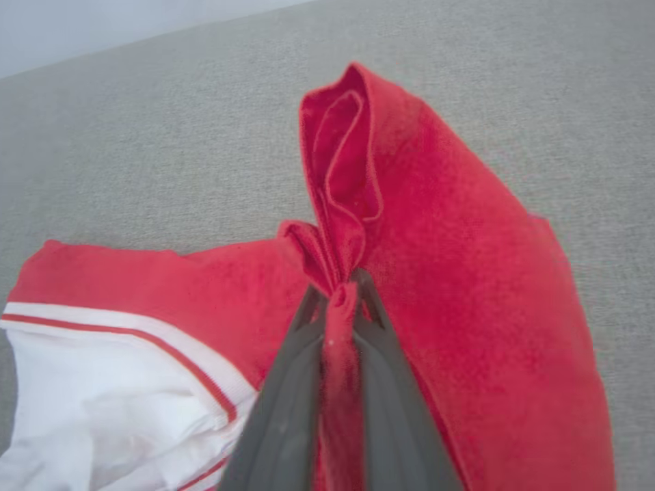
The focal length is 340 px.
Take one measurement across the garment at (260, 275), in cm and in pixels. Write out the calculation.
Actual span ≈ 30.6 cm
Edge pixels: (20, 275), (572, 277)
Span in pixels = √((572 - 20)² + (277 - 275)²) = 552 px
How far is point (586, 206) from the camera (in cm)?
17.7
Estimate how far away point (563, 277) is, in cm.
16.2
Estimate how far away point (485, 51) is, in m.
0.238
